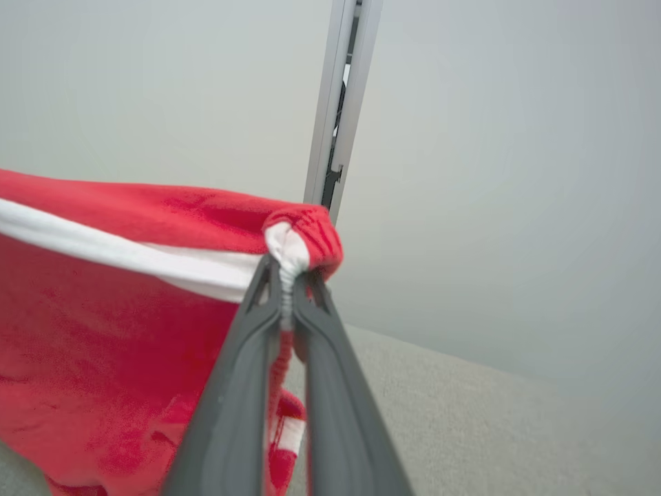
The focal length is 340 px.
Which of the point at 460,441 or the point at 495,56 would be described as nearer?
the point at 460,441

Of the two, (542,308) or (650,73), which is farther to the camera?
(542,308)

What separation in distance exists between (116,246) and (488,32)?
1.956 ft

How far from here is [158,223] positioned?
0.105 meters

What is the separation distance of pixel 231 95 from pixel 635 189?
2.250 feet

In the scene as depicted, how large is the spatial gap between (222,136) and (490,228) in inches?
20.57

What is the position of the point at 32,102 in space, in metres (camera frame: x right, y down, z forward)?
(-0.680, -0.333, 0.673)

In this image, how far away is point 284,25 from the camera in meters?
0.544

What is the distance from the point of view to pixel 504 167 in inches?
22.77

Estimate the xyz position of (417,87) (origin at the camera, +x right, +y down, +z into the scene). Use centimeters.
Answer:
(13.8, -25.9, 55.2)

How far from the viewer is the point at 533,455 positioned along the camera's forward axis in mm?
309

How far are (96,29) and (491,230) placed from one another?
83.6cm

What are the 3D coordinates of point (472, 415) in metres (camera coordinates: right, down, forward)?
(0.136, 0.161, 0.339)

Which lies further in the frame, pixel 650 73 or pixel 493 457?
pixel 650 73

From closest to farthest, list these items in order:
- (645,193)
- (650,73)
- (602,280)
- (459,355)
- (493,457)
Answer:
(493,457) < (650,73) < (645,193) < (602,280) < (459,355)

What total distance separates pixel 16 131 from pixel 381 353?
966 mm

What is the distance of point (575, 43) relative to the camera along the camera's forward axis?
498 mm

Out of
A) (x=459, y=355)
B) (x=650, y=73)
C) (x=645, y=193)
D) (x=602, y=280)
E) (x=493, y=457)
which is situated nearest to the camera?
(x=493, y=457)

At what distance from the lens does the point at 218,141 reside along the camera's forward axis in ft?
2.094

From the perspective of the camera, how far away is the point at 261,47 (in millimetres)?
563

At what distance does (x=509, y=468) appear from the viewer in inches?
11.47

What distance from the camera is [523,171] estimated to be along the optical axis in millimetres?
575

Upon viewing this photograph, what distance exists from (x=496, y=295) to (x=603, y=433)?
0.328 m
